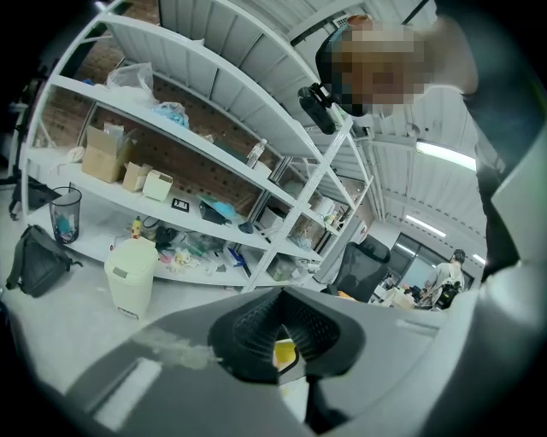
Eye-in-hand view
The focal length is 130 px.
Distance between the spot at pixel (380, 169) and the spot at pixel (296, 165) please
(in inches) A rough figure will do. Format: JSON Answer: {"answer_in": 88}
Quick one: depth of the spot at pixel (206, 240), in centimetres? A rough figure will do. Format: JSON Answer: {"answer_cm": 105}
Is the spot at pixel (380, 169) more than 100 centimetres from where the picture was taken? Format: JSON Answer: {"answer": true}
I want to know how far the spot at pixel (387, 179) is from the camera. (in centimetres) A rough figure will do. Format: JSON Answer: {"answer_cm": 233}
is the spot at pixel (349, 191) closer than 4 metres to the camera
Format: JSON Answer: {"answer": true}
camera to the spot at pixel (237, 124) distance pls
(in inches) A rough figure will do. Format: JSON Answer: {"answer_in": 40}
